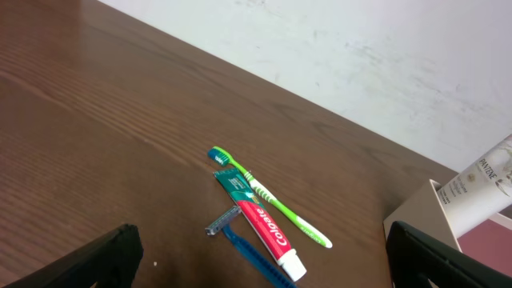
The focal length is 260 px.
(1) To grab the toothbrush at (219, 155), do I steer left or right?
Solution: Pretty sure it's left.
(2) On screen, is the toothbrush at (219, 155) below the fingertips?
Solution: Nope.
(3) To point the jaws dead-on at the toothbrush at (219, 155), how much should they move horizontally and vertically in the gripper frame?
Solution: Go 0.049 meters to the left and 0.086 meters down.
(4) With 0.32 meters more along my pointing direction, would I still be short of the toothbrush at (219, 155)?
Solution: nope
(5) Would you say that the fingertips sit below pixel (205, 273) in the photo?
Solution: Nope.
